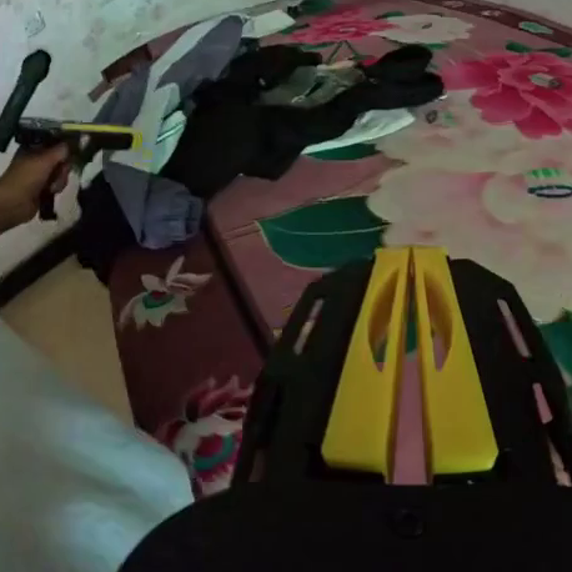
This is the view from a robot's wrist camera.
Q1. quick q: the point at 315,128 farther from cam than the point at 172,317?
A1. Yep

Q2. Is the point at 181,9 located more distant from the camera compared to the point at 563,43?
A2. Yep

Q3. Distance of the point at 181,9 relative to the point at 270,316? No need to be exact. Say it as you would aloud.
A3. Sixty-one inches

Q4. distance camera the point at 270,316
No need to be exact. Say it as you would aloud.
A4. Eighteen inches

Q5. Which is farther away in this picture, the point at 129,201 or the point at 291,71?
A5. The point at 291,71

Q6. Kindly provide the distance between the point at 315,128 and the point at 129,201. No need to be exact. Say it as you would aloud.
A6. Fourteen inches

